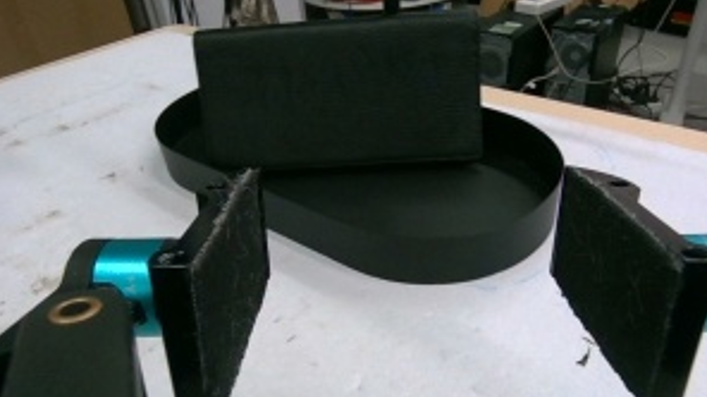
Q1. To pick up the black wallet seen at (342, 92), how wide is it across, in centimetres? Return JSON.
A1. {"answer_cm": 9}

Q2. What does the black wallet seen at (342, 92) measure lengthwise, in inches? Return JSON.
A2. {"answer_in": 7}

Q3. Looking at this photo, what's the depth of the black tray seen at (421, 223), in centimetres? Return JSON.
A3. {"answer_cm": 30}

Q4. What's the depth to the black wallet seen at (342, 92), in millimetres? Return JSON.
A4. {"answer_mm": 337}

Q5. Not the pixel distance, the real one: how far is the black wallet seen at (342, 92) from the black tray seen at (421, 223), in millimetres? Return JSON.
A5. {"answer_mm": 104}

